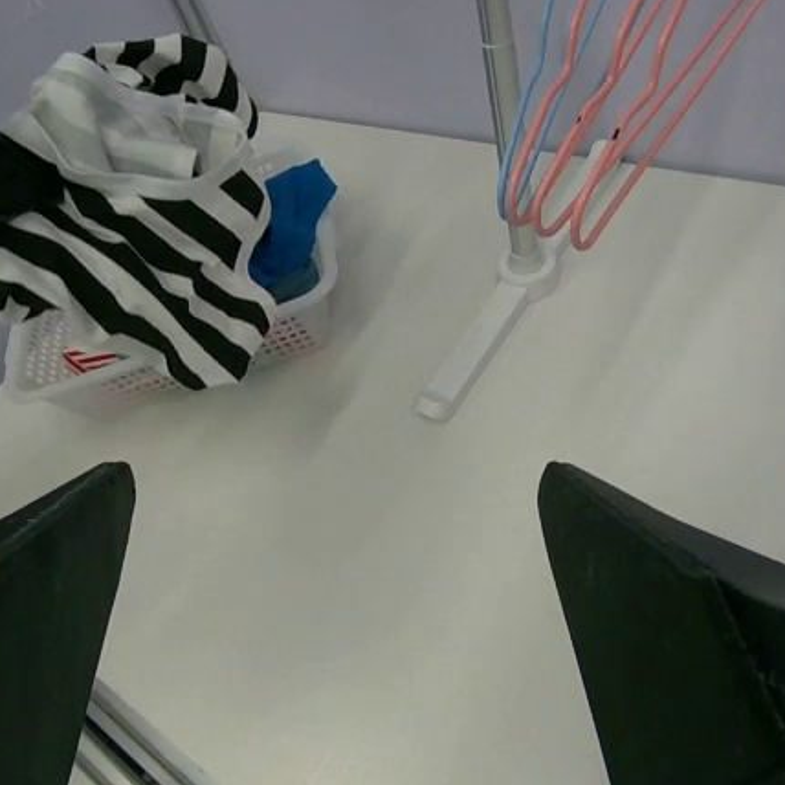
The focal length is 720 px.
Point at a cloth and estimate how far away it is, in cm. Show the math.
Position in the image: (145, 123)
Opposite edges: (83, 340), (191, 39)
Span in pixels = √((191 - 83)² + (340 - 39)²) = 320 px
True span ≈ 21.5 cm
Distance = focal length · true span / span in pixels = 720 · 21.5 / 320 = 48.4 cm
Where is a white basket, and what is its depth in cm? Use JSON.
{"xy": [39, 375], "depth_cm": 73.1}
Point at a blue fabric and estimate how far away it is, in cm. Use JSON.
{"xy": [301, 191], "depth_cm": 69.1}
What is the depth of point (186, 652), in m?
0.586
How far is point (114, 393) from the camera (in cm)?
71.1
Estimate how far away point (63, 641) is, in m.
0.111
